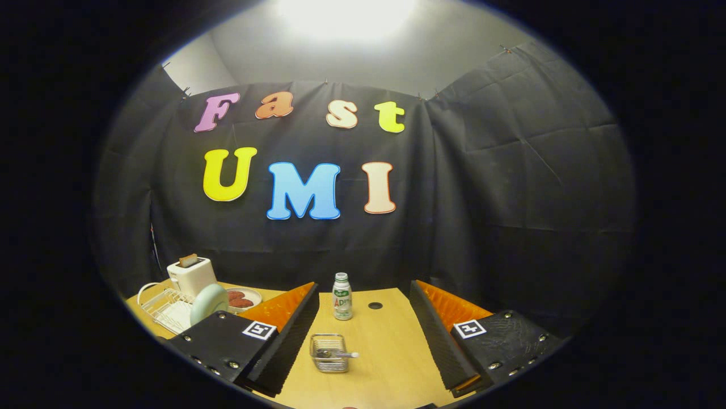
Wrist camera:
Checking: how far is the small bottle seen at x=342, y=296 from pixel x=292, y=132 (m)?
about 0.887 meters
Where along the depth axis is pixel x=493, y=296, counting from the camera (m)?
about 0.555 meters
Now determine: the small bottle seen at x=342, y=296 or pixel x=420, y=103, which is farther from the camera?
pixel x=420, y=103
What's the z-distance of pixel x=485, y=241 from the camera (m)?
about 0.653 meters
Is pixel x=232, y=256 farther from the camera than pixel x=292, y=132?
no
